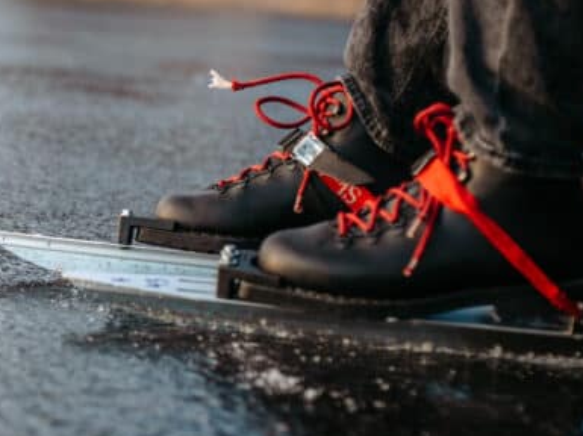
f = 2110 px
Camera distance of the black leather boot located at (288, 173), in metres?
1.93m, roughly.
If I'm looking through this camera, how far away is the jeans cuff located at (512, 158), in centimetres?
183cm from the camera.
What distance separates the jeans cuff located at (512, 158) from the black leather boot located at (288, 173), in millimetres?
They're about 205mm apart.
